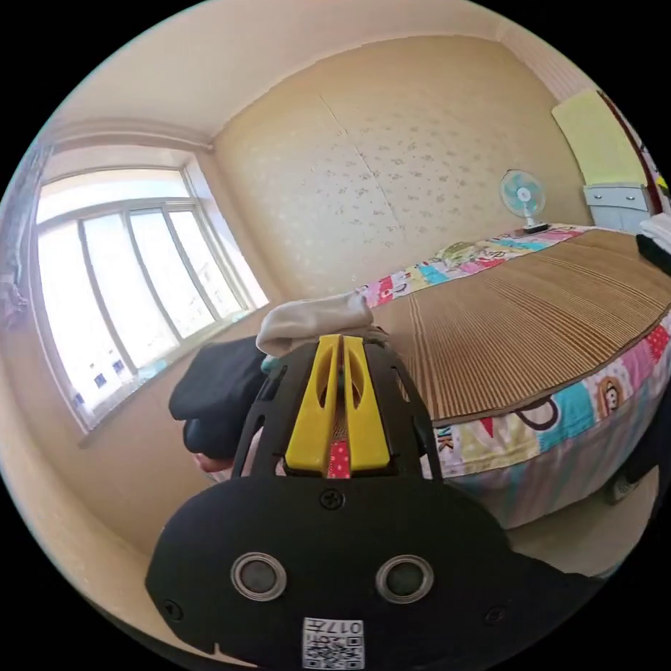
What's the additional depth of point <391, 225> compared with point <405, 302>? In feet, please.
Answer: Roughly 2.2 feet.
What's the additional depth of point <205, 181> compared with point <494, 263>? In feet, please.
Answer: Roughly 2.5 feet.
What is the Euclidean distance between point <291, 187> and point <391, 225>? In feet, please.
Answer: Roughly 3.5 feet.
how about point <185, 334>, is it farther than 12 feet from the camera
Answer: No.
